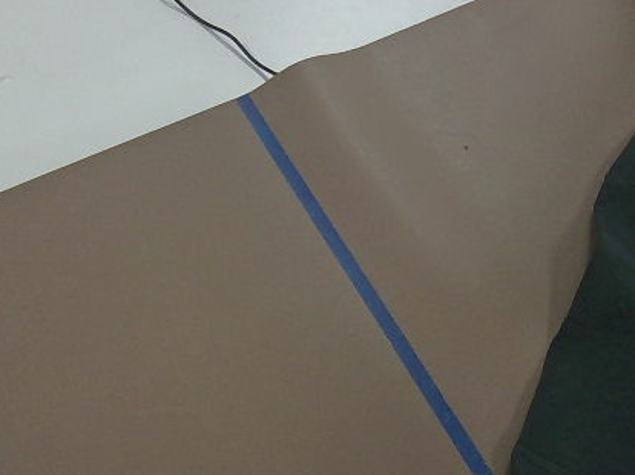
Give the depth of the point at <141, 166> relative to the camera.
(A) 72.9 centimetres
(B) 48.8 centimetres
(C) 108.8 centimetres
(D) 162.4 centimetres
(B)

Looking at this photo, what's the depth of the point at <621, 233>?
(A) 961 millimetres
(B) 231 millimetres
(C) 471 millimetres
(C)

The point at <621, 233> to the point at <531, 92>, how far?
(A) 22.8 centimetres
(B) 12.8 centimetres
(B)

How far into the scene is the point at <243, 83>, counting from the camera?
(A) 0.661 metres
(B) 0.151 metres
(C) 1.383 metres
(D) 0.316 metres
(A)

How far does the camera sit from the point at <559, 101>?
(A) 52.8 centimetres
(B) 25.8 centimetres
(A)

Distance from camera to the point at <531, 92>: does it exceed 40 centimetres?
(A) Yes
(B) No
(A)

